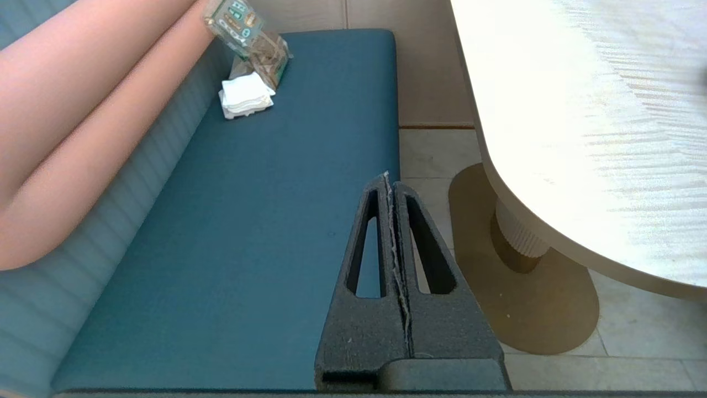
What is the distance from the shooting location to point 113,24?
656 millimetres

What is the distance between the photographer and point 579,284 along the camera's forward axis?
112.8cm

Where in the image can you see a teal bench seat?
[249, 221]

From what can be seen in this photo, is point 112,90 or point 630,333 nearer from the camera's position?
point 112,90

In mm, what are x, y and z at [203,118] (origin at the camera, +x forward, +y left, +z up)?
(1036, 439, 246)

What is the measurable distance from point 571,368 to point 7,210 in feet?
4.16

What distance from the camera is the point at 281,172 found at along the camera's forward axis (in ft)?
2.81

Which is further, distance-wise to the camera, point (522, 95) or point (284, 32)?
point (284, 32)

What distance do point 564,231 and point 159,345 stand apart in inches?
24.81

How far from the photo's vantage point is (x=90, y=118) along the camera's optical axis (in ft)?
2.03

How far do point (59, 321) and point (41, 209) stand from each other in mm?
225

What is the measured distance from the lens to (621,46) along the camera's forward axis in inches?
20.38

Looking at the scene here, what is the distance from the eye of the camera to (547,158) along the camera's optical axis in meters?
0.37

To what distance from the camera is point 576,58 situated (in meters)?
0.50

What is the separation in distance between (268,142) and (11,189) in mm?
528

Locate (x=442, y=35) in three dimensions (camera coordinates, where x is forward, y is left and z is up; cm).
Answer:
(140.3, -34.0, 65.8)

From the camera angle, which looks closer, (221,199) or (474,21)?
(474,21)

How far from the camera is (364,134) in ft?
3.04
